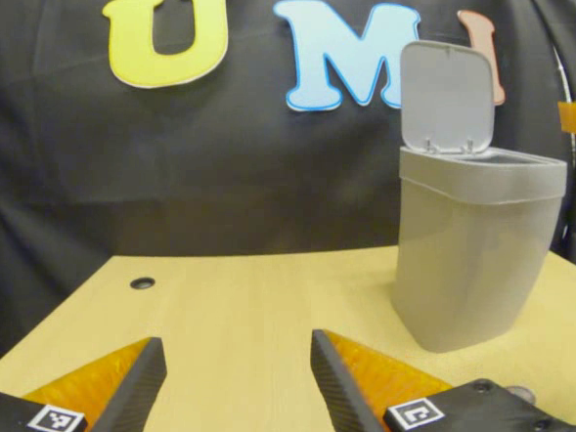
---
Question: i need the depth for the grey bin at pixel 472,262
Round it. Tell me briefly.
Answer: Roughly 37 centimeters.

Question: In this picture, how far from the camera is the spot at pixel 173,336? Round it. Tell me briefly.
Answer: It's roughly 47 centimeters from the lens.

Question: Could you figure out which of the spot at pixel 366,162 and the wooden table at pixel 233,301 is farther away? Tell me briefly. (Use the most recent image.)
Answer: The spot at pixel 366,162 sits farther back.

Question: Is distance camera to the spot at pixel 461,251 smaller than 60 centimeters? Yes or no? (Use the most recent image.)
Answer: Yes.

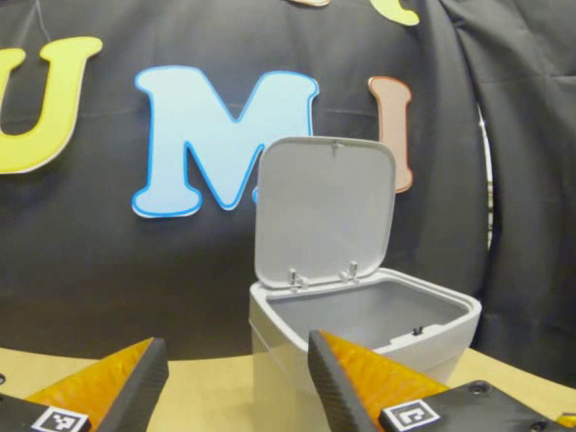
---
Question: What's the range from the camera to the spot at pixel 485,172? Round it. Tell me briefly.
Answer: Maybe 96 centimeters.

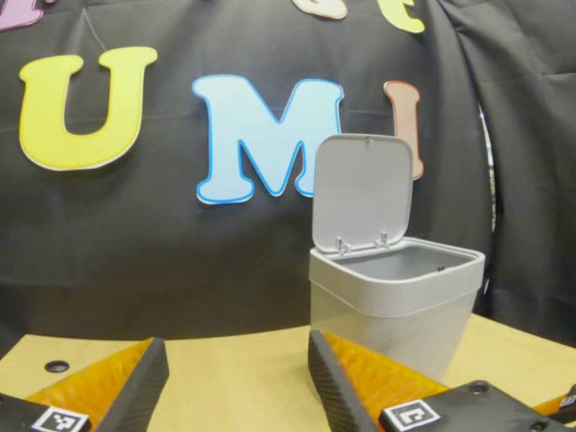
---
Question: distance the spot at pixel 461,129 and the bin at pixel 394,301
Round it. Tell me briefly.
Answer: Close to 95 centimeters.

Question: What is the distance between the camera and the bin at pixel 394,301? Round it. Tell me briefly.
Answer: Its depth is about 34 centimeters.

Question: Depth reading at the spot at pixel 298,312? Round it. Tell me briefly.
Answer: Maybe 80 centimeters.

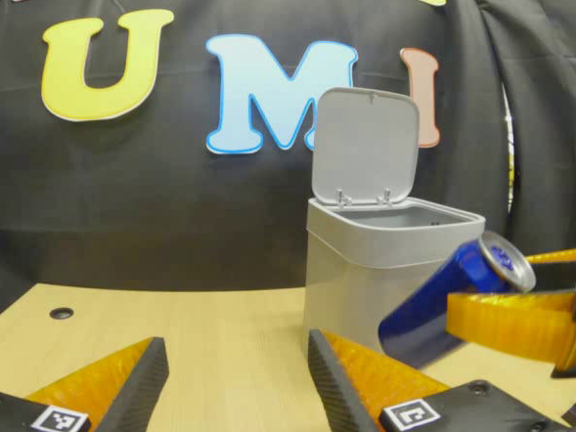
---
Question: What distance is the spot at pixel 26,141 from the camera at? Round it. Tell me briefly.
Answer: That's 56 centimeters.

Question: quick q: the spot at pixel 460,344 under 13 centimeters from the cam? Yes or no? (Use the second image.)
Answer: No.

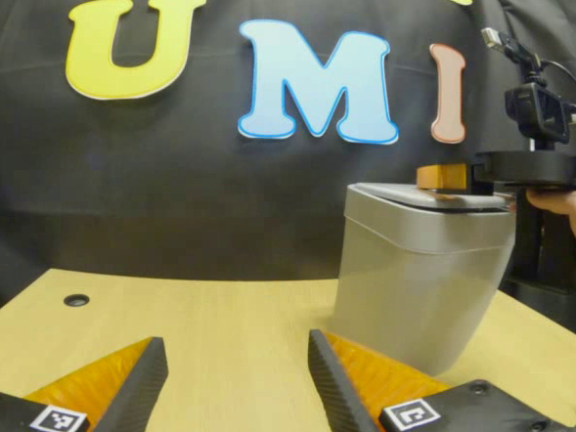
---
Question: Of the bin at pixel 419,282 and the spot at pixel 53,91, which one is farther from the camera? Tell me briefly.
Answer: My answer is the spot at pixel 53,91.

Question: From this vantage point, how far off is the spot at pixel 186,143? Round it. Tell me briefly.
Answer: Its depth is about 65 centimeters.

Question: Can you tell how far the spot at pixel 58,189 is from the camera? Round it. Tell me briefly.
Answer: I'd estimate 60 centimeters.

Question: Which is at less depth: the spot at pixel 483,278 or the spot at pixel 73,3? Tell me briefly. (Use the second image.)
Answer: The closer one is the spot at pixel 73,3.

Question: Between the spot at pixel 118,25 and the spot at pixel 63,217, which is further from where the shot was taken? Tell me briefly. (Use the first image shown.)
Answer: The spot at pixel 63,217 is deeper.

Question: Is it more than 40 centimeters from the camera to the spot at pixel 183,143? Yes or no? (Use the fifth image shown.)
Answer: Yes.

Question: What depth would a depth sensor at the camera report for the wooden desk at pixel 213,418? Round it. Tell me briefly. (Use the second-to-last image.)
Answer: About 34 centimeters.

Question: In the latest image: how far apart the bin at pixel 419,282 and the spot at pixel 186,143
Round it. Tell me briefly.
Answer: roughly 56 centimeters

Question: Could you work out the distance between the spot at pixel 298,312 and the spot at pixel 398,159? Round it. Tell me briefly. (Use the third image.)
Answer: It's about 50 centimeters.

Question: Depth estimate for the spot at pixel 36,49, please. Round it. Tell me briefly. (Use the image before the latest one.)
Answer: It's 50 centimeters away.

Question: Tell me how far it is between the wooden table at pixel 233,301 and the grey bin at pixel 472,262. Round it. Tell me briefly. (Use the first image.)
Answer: They're about 44 centimeters apart.

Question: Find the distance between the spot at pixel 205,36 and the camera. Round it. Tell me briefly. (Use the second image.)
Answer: That's 57 centimeters.

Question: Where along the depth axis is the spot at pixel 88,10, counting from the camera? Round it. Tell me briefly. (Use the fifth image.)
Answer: The depth is 50 centimeters.

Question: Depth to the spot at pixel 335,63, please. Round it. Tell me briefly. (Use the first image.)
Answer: Depth: 67 centimeters.

